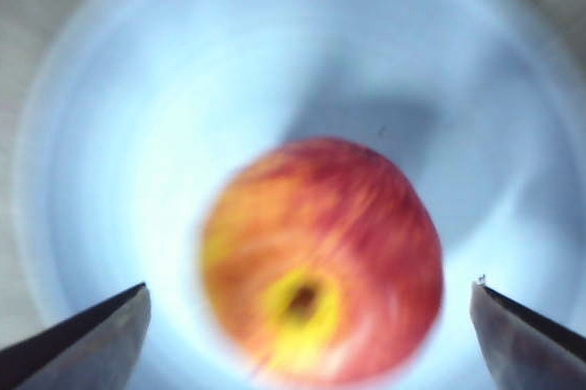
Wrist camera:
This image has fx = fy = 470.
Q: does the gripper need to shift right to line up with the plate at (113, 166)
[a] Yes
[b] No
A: b
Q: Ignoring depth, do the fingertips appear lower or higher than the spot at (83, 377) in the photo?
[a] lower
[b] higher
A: b
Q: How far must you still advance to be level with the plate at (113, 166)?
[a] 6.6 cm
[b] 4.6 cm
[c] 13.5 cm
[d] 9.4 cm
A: a
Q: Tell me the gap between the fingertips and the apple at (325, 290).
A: 1.8 cm
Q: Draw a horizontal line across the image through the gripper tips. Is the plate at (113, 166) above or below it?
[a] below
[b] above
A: b
